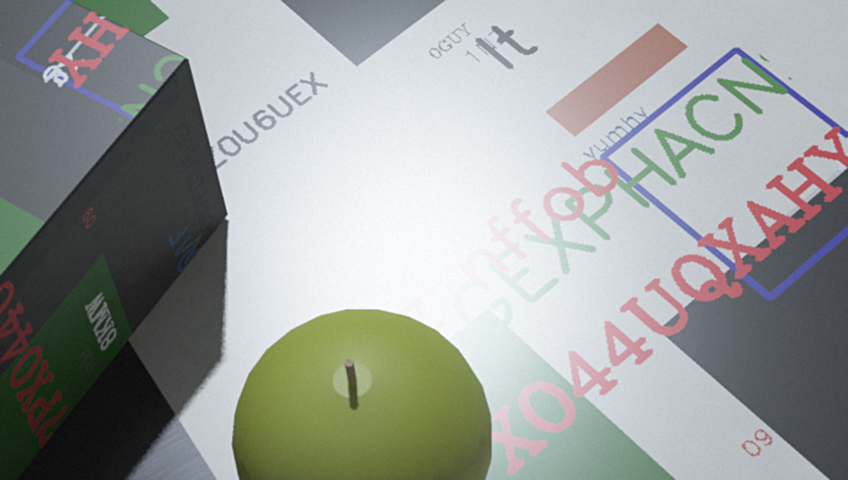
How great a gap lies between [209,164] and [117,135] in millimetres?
61

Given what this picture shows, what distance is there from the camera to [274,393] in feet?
1.866

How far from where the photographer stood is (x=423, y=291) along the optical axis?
0.658m

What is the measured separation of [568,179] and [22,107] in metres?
0.184

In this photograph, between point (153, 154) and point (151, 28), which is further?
point (151, 28)

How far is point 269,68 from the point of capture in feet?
2.326

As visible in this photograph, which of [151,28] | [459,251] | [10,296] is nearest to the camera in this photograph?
[10,296]

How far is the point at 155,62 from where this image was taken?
1.980ft

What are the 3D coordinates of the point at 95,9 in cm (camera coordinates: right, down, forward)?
(-11.6, -8.2, 72.8)

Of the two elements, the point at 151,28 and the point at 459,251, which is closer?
the point at 459,251

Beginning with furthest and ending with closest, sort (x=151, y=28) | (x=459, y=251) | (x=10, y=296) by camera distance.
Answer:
(x=151, y=28) → (x=459, y=251) → (x=10, y=296)

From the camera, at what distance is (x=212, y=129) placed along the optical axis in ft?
2.286

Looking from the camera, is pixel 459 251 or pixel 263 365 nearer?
pixel 263 365

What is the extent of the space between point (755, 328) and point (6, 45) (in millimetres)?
246

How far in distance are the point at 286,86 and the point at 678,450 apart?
0.620 ft

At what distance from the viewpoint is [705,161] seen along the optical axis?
67.8 centimetres

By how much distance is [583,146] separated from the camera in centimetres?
68.4

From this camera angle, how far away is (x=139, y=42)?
1.995 ft

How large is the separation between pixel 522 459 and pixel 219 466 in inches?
3.65

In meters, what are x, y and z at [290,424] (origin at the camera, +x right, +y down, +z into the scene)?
(-0.037, 0.050, 0.562)

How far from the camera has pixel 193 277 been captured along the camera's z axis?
66.6cm

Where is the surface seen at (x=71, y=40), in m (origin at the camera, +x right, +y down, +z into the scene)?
(-0.105, -0.059, 0.610)

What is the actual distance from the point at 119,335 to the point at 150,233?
1.43 inches
